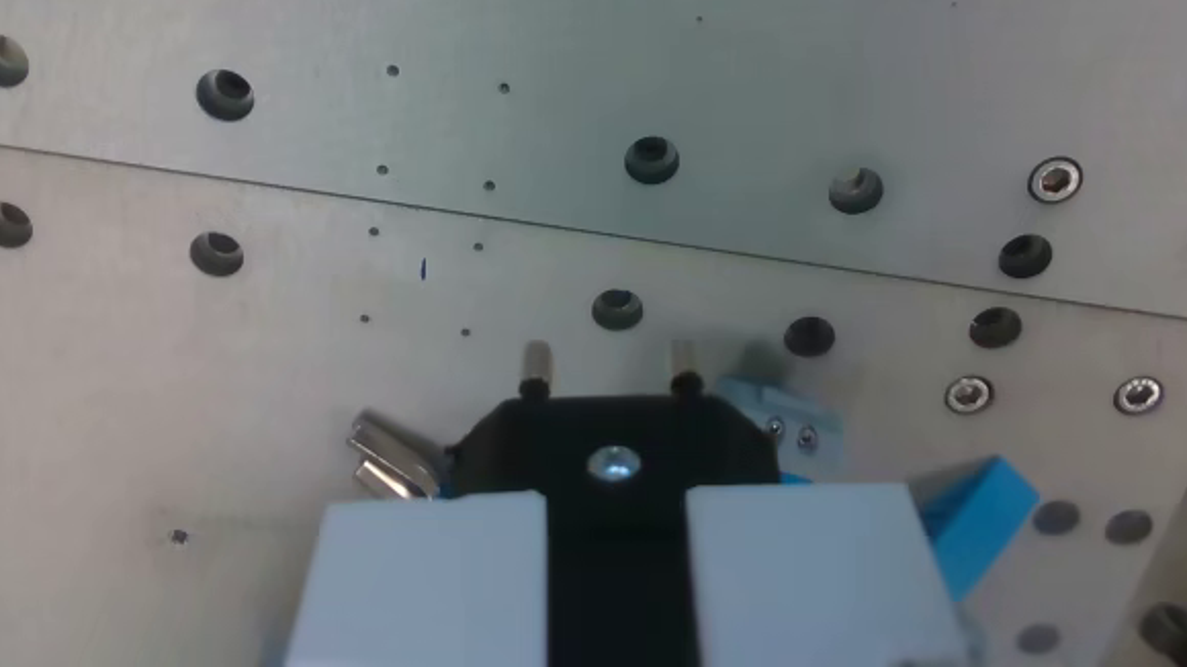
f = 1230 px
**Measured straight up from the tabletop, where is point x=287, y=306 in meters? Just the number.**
0.000

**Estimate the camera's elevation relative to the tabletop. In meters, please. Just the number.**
0.368

